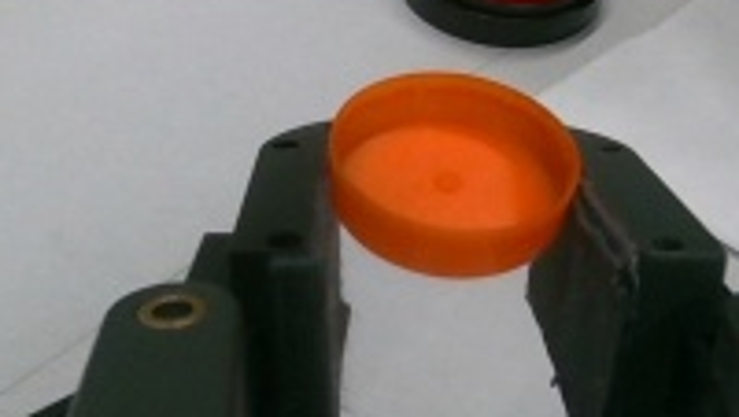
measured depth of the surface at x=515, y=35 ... 25 centimeters.
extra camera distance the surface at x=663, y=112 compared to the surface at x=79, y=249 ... 4 centimeters.
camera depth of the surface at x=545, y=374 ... 18 centimeters.
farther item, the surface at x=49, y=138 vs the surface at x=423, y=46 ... The surface at x=423, y=46.
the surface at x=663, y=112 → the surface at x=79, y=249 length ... 17 centimeters.
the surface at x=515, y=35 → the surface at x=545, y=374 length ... 12 centimeters.
